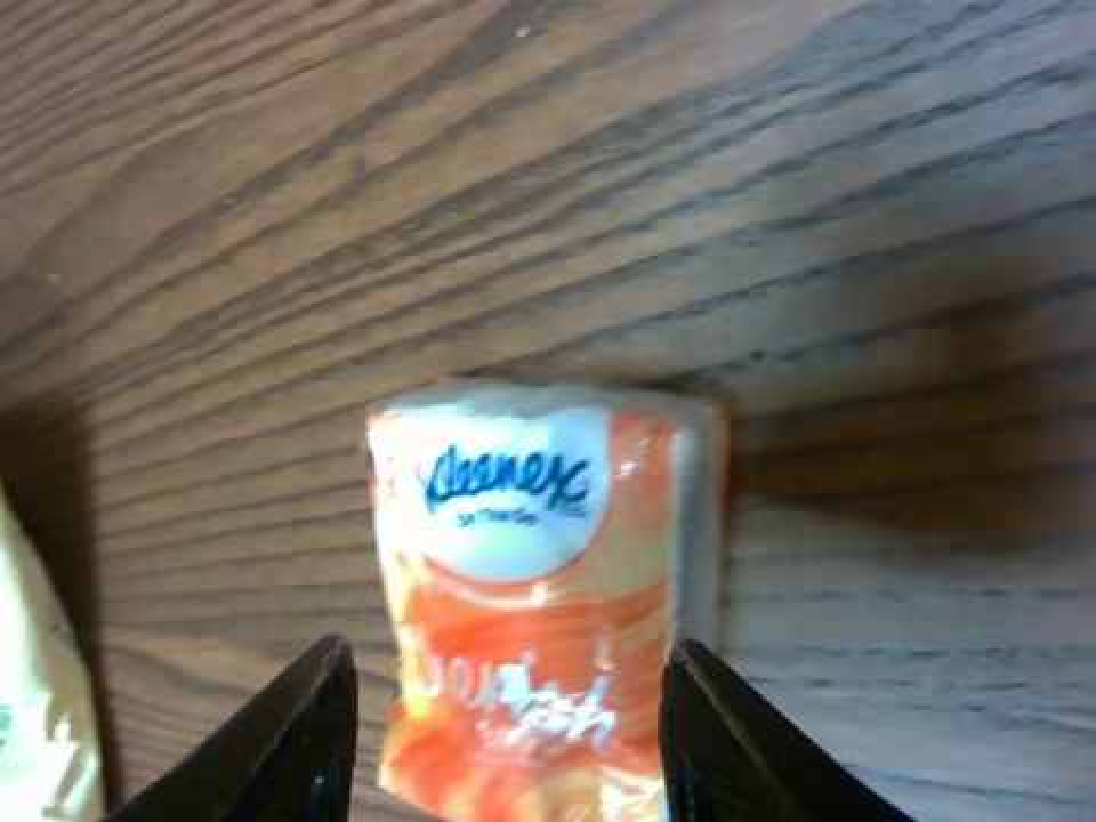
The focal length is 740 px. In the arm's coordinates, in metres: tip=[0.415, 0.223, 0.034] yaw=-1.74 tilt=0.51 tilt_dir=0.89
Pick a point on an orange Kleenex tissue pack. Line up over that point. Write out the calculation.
Orange Kleenex tissue pack: pixel (549, 482)
Where the gripper would land: (543, 635)
Offset right in the image ~ 0.000 m
Offset up in the image ~ 0.023 m
Image right, in the arm's axes = (cos(yaw), sin(yaw)) = (cos(-1.74), sin(-1.74)) = (-0.168, -0.986)
Image up, in the arm's axes = (-sin(yaw), cos(yaw)) = (0.986, -0.168)
Move = offset right * image right + offset up * image up = 0.000 * (-0.168, -0.986) + 0.023 * (0.986, -0.168) = (0.023, -0.004) m
Goal = tip + move = (0.415, 0.223) + (0.023, -0.004) = (0.438, 0.219) m
Length of the move = sqrt(0.023**2 + (-0.004)**2) = 0.023 m
Lined up before the move (within 0.02 m)? 0.023 >= 0.02, so no
